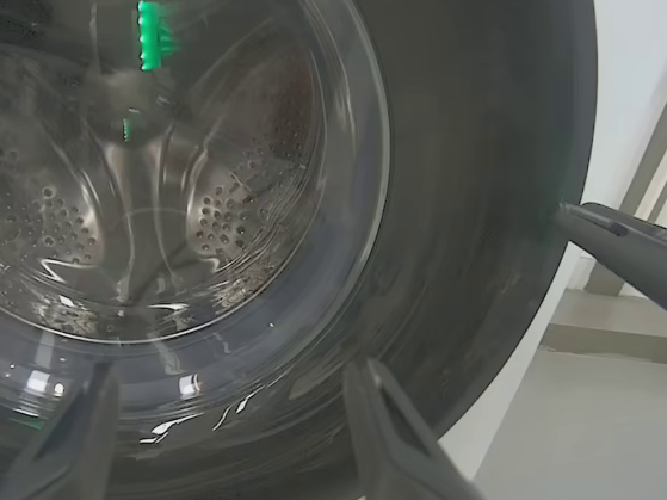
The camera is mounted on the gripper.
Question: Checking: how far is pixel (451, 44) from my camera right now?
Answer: 28.4 cm.

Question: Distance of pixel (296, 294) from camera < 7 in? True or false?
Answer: False.

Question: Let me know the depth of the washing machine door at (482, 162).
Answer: 31.0 cm.

